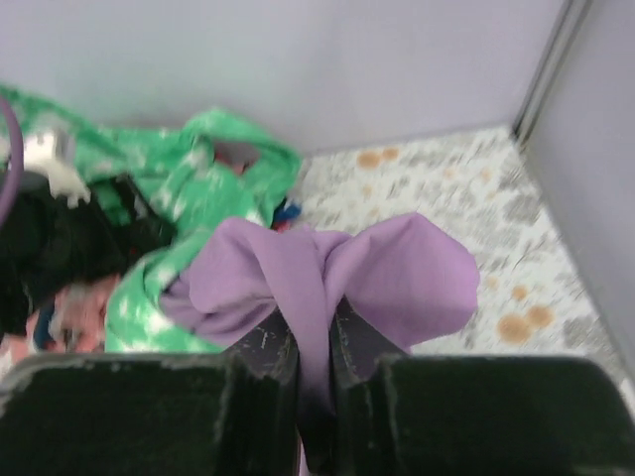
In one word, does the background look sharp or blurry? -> Blurry
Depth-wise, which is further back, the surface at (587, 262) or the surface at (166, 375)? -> the surface at (587, 262)
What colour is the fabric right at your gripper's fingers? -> Light purple
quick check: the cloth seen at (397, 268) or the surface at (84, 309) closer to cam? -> the cloth seen at (397, 268)
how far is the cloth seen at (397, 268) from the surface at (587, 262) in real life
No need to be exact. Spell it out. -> fifty-five centimetres
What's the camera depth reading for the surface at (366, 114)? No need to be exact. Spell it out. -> sixty-four centimetres
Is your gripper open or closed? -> Your gripper is closed on a piece of fabric.
